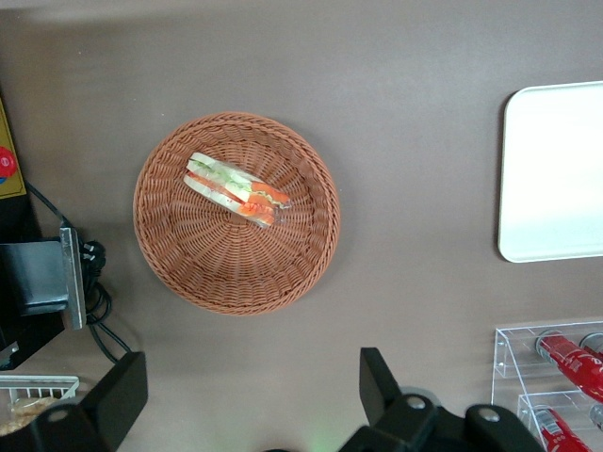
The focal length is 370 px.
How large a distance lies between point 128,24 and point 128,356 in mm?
530

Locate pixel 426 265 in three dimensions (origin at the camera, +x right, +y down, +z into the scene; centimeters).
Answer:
(19.9, 5.6, 59.4)

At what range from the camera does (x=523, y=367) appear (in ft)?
2.101

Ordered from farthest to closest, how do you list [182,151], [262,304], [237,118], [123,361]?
[262,304] → [182,151] → [237,118] → [123,361]

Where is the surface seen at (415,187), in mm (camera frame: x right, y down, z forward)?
(171, -66, 563)

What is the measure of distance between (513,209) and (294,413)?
1.686ft

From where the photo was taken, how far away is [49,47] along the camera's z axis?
51.4cm

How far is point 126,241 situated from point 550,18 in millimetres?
704

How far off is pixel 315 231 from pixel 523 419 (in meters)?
0.485

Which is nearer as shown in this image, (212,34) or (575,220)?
(212,34)

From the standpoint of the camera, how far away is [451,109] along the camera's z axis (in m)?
0.535

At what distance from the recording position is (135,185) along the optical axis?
561 millimetres

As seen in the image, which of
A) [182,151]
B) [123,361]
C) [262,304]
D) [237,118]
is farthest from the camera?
[262,304]

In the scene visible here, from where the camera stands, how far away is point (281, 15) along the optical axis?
1.652ft

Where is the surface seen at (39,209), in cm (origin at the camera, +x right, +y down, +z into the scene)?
(-41.5, -3.3, 56.8)

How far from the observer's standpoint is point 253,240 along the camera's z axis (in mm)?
569

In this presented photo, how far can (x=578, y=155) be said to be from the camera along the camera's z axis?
549 millimetres

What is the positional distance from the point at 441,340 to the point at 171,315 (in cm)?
46.4

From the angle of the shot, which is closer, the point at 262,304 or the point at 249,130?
the point at 249,130

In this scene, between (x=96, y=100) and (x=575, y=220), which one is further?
(x=575, y=220)

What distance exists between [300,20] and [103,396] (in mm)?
526

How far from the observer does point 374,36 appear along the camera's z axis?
0.510m

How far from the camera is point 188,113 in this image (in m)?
0.535
